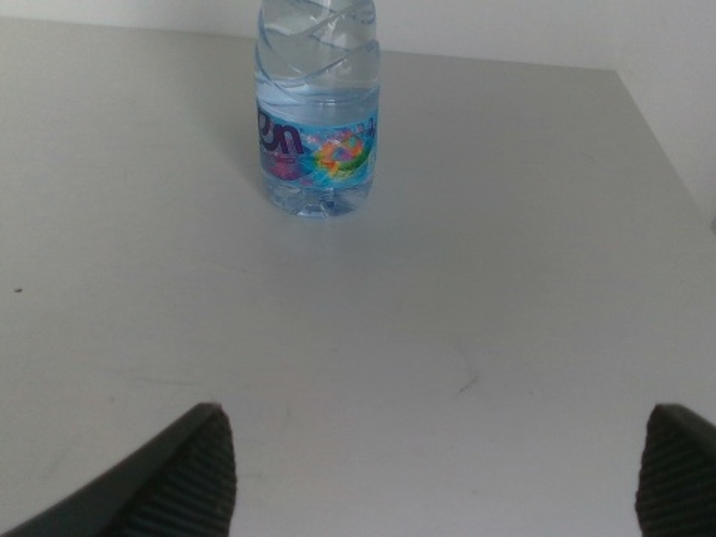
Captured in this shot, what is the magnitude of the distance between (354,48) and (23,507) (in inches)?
9.47

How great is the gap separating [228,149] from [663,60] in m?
0.39

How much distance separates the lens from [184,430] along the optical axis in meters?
0.10

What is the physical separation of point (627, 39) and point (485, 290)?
34.8cm

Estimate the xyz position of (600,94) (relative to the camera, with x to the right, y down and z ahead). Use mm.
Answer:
(203, -146, 557)

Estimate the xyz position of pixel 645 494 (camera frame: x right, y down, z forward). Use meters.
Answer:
(0.049, 0.039, 0.114)

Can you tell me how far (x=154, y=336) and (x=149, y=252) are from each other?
6.3cm

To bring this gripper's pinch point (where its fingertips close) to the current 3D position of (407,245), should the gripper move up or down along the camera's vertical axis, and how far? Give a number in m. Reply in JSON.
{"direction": "up", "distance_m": 0.045}

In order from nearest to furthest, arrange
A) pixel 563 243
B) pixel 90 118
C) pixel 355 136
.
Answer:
pixel 355 136
pixel 563 243
pixel 90 118

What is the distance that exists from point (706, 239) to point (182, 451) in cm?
37.9

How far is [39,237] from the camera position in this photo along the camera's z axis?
35.4 centimetres

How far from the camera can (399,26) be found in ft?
1.88

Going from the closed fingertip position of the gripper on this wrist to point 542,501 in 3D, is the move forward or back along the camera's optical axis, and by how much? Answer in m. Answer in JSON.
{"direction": "forward", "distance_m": 0.125}

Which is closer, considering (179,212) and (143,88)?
(179,212)

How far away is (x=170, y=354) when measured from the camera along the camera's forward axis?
0.965ft

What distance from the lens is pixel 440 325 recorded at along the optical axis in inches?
12.52

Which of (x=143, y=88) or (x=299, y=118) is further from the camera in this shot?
(x=143, y=88)

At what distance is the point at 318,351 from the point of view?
30.1 centimetres

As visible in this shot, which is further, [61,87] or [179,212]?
[61,87]

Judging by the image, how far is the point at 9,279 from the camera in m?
0.33

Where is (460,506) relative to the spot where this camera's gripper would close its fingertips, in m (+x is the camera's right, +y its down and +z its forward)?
(0.023, 0.053, 0.122)

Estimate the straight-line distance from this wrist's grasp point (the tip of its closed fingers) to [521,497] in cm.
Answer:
14.4

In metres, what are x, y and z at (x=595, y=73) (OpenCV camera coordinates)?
(0.212, -0.174, 0.593)

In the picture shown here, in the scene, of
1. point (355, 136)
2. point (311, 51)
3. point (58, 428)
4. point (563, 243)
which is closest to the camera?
point (58, 428)

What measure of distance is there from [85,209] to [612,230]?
299 mm

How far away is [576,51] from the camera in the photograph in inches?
22.77

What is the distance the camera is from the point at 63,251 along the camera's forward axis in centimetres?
34.6
